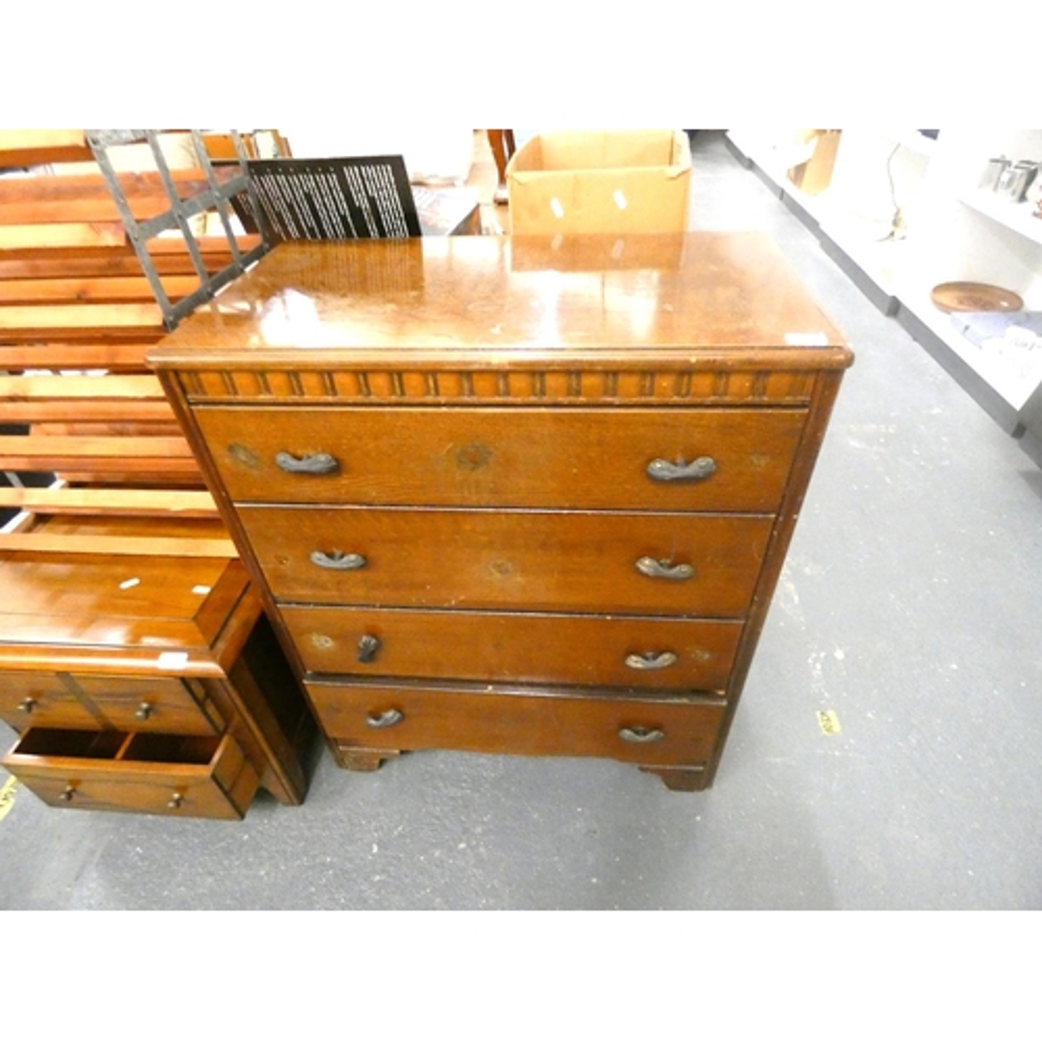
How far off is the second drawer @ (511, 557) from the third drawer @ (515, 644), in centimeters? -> About 18.8 centimeters.
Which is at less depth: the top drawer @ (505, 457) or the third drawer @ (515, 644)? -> the top drawer
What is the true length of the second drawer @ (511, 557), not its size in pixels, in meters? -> My estimate is 0.681 meters.
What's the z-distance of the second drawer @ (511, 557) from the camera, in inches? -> It's about 38.4 inches away.
